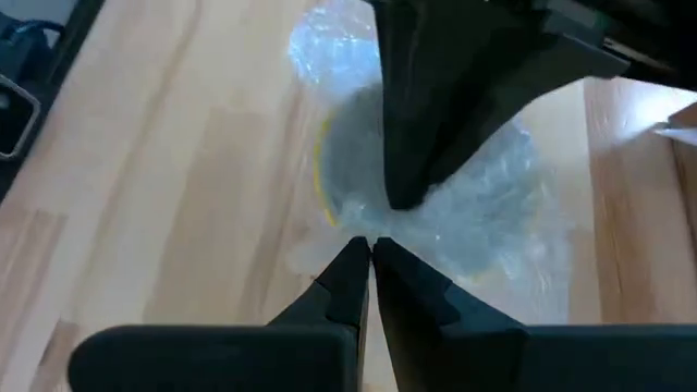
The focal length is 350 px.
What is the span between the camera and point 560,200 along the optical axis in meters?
0.209

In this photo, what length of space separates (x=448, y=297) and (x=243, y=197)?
0.153m

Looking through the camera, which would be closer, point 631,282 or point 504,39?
point 504,39

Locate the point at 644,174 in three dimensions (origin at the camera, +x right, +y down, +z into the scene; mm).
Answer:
(185, -14, 218)

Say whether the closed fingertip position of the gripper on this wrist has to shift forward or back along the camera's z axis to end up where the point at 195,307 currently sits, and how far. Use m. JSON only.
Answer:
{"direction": "forward", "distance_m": 0.071}

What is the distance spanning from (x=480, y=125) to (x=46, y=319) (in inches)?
8.56

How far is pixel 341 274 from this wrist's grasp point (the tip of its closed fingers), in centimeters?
3.3

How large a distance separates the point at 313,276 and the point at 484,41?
0.459 ft

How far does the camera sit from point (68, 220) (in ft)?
0.614

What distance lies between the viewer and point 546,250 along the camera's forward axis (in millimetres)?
200

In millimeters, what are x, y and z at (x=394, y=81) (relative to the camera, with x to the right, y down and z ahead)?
(13, -34, 102)

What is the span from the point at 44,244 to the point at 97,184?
3.9 cm

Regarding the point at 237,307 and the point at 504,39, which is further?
the point at 237,307

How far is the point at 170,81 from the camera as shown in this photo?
0.215 m

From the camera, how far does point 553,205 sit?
0.684ft

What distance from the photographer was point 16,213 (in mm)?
186

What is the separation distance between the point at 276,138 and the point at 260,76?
0.144 ft

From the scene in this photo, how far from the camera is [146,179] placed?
0.197m

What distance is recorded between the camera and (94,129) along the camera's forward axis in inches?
7.98

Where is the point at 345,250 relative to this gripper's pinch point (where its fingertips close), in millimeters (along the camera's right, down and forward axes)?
(-11, -4, -15)

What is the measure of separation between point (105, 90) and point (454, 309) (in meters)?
0.236

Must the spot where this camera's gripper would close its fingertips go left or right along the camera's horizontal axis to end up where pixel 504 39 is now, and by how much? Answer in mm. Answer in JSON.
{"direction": "right", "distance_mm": 27}

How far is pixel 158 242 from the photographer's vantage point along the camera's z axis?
0.617ft

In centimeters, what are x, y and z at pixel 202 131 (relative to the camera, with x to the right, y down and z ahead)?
(-8.6, -3.9, 20.7)

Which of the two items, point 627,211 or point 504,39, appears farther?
point 627,211
